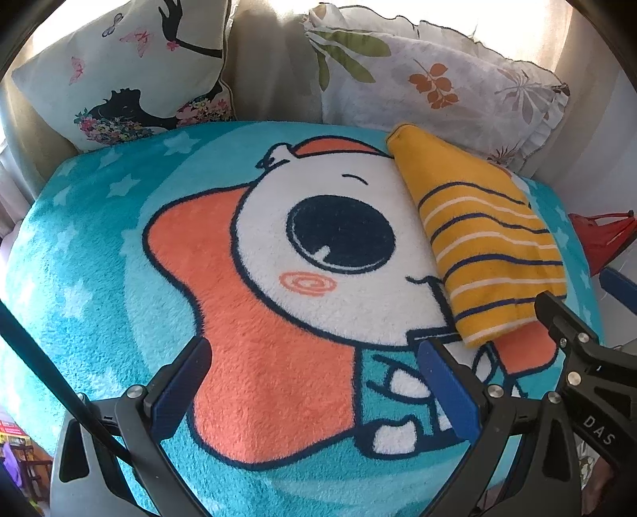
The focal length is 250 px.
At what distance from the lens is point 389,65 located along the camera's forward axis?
23.1 cm

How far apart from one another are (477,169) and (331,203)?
0.600 ft

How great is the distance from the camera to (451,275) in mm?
190

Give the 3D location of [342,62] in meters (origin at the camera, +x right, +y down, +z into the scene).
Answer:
(0.038, -0.278, 0.244)

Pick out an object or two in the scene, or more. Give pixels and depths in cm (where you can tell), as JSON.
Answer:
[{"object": "silhouette-print pillow", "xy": [131, 68]}, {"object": "leaf-print pillow", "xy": [430, 84], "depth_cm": 24.2}]

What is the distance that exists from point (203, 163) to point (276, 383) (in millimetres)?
269

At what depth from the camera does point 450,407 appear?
0.240 feet

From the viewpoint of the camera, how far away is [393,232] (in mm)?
247

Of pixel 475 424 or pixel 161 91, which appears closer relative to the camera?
pixel 475 424

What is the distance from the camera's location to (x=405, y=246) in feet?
0.788

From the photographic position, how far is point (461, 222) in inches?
7.48

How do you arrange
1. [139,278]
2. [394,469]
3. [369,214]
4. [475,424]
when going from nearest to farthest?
[475,424], [394,469], [139,278], [369,214]

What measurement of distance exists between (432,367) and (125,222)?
320 millimetres

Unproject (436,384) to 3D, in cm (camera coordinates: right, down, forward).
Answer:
(5.2, 5.1, 8.7)

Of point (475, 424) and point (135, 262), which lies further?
point (135, 262)

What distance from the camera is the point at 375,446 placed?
0.151 m

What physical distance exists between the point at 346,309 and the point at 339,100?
312 mm

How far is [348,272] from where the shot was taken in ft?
0.724
